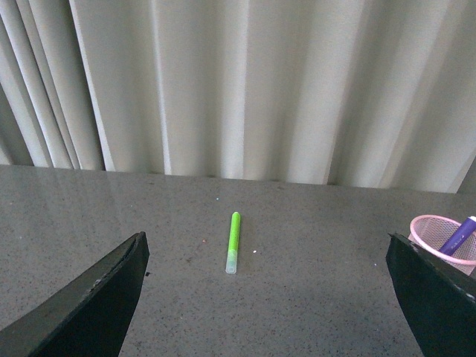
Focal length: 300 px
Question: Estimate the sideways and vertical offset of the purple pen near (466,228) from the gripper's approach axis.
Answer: right 11.9 in; down 7.2 in

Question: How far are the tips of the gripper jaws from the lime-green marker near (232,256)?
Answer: 14.5 in

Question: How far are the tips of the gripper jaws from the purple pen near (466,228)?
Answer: 16.8 in

